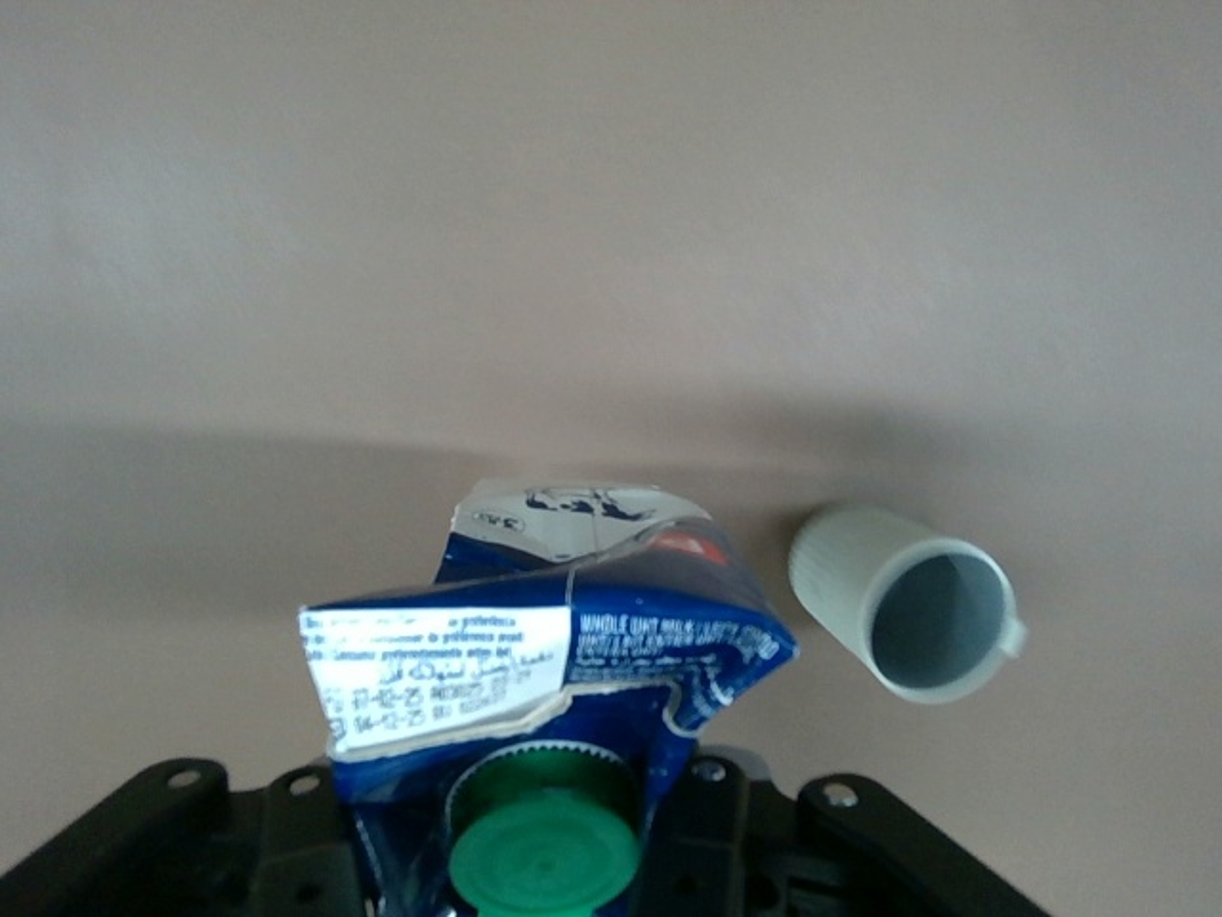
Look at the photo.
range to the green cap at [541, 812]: 11 cm.
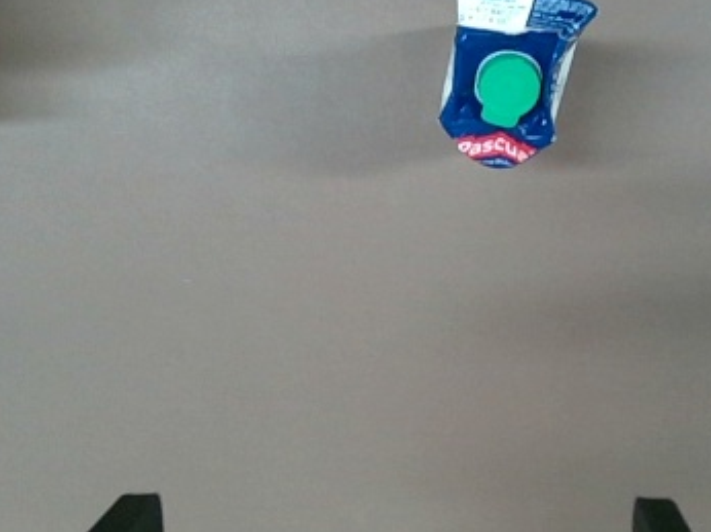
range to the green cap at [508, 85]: 39 cm.
